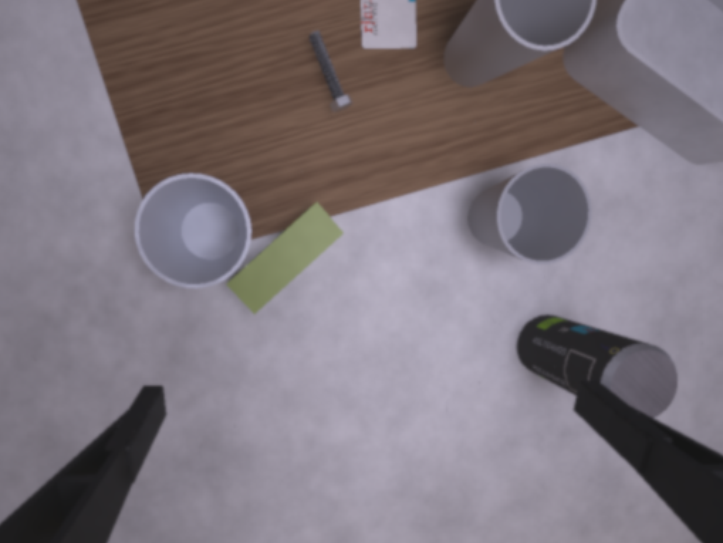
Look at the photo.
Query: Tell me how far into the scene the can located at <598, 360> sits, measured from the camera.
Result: The estimated depth of the can located at <598, 360> from the camera is 36.4 cm.
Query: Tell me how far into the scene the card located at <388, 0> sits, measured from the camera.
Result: The estimated depth of the card located at <388, 0> from the camera is 40.0 cm.
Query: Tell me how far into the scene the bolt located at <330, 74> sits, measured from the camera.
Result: The estimated depth of the bolt located at <330, 74> from the camera is 38.2 cm.
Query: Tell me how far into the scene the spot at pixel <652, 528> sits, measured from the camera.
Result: The estimated depth of the spot at pixel <652, 528> from the camera is 53.4 cm.
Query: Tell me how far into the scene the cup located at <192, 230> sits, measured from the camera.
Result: The estimated depth of the cup located at <192, 230> from the camera is 37.6 cm.
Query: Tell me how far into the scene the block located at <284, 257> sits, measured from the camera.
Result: The estimated depth of the block located at <284, 257> from the camera is 38.0 cm.
